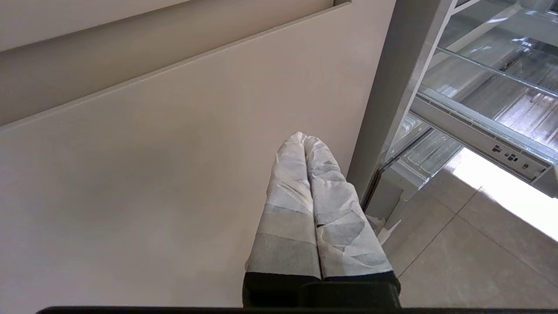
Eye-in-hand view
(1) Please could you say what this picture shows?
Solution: A gripper with two fingers wrapped in pale tape is in front of a plain beige panel, beside what looks like an open refrigerator with clear shelves and drawers.
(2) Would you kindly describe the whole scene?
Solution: A gripper with two pale, tape-wrapped fingers reaches in from the bottom of the view, in front of a large smooth beige panel with a recessed strip near its top. To the right is what appears to be an open refrigerator with transparent shelves and drawers. Below it, a tiled floor is visible with a bright patch of light on it.
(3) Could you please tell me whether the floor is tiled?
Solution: Yes, it is tiled.
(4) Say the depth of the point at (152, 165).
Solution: 0.172 metres
